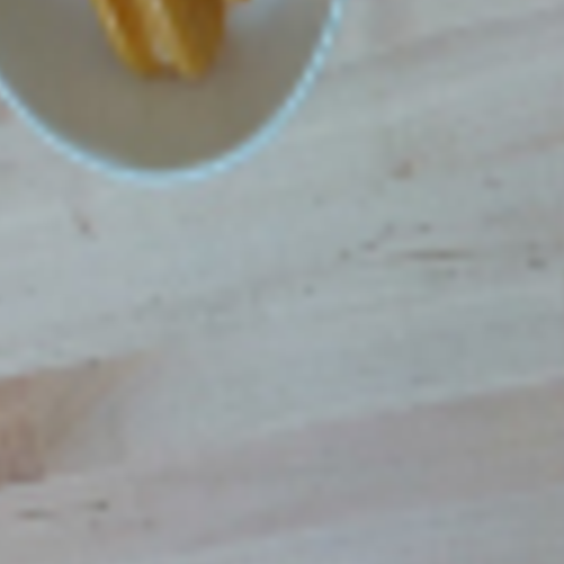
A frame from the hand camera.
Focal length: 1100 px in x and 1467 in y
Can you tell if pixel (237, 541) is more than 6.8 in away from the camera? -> yes
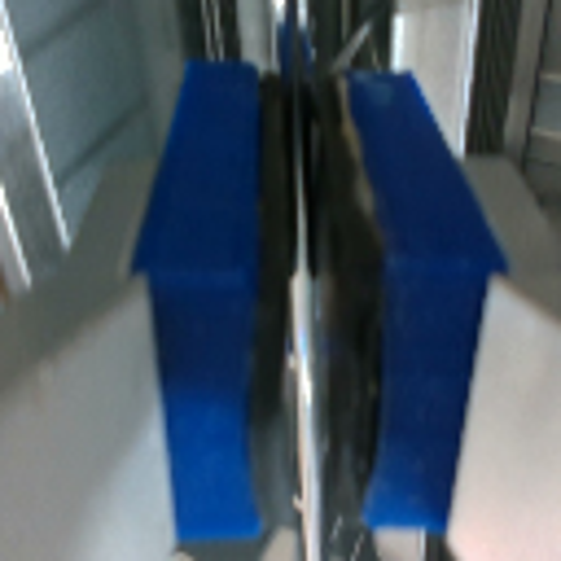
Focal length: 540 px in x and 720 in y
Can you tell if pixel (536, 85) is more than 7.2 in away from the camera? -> yes
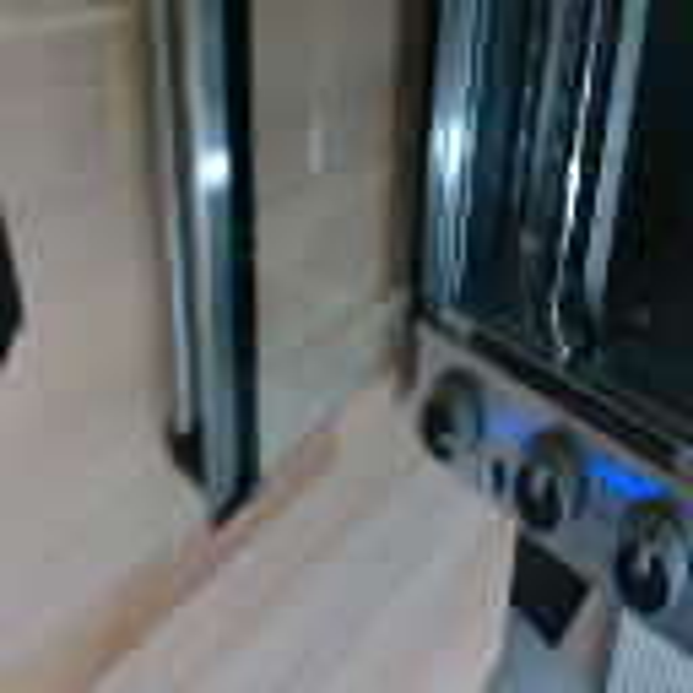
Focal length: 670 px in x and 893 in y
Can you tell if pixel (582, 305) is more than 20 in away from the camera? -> no
